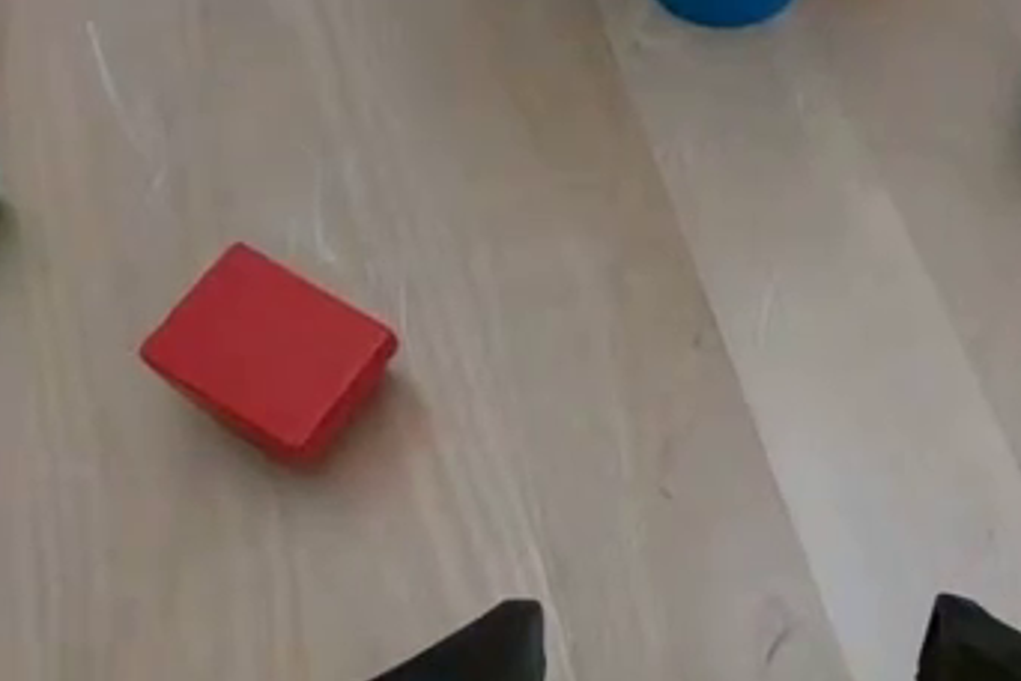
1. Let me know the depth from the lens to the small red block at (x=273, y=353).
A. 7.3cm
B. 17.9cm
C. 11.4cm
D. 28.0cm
B
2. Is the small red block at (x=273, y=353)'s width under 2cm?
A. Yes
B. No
B
